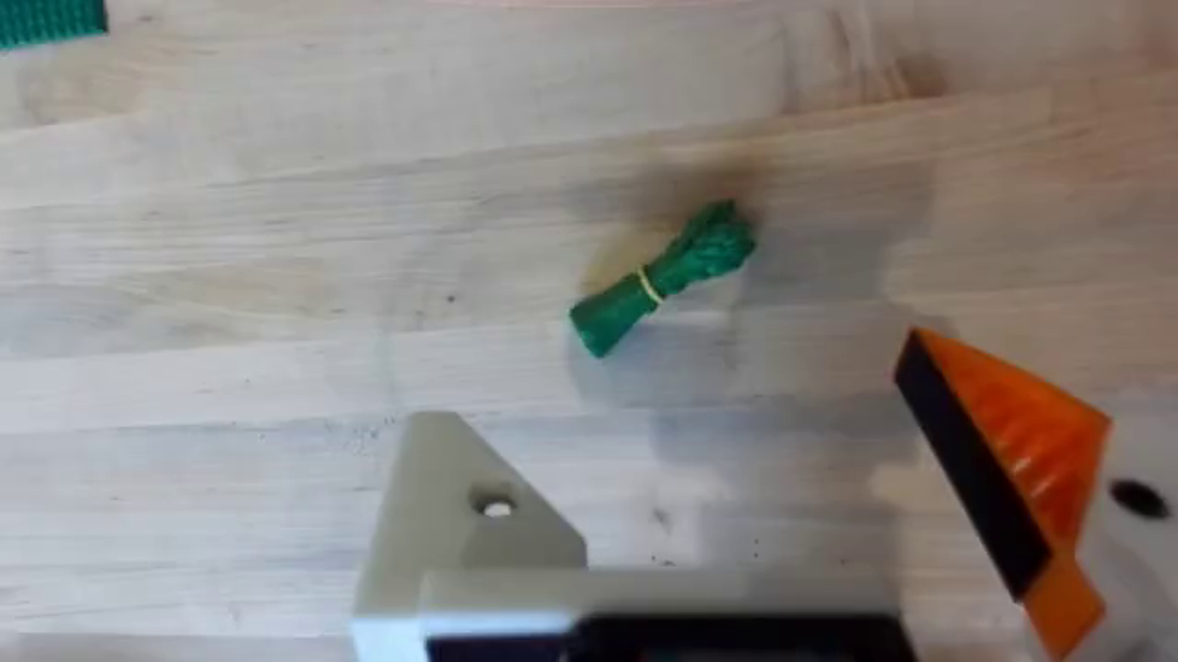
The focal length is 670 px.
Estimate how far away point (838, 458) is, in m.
0.334
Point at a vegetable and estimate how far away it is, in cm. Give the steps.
Pixel: (663, 280)
Edges: (581, 343), (746, 219)
Size in the image = √((746 − 581)² + (343 − 219)²) = 206 px
True size ≈ 9.9 cm
Distance = focal length × true size / size in the image = 670 × 9.9 / 206 = 32.2 cm
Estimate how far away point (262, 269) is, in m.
0.384
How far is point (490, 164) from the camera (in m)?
0.353
